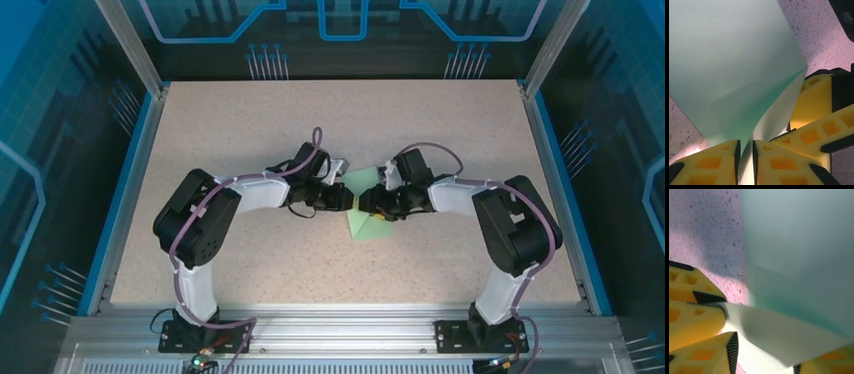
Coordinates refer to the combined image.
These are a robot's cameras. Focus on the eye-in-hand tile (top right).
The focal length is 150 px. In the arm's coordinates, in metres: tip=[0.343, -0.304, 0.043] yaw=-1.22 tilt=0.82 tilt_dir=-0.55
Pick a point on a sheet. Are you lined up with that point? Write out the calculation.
Sheet: pixel (717, 50)
Where the gripper would land if it went straight down: (722, 136)
Gap right in the image ≈ -0.005 m
Gap up in the image ≈ 0.065 m
Image right, in the arm's axes = (cos(yaw), sin(yaw)) = (cos(-1.22), sin(-1.22)) = (0.344, -0.939)
Image up, in the arm's axes = (-sin(yaw), cos(yaw)) = (0.939, 0.344)
Move = gap right × image right + gap up × image up = -0.005 × (0.344, -0.939) + 0.065 × (0.939, 0.344) = (0.059, 0.027) m
Goal = tip + move = (0.343, -0.304) + (0.059, 0.027) = (0.402, -0.277) m
Length of the move = √(0.059² + 0.027²) = 0.065 m
Lined up (within 0.02 m)? 0.065 ≥ 0.02, so no
